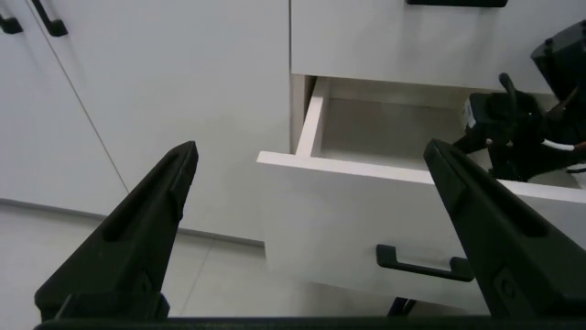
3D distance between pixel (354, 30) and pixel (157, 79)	31.1 centimetres
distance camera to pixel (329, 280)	39.8 centimetres
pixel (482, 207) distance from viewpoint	9.3 centimetres
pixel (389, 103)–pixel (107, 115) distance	56.6 centimetres
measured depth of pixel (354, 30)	37.8 centimetres
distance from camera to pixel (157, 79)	47.5 centimetres
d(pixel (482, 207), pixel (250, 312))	70.3 centimetres
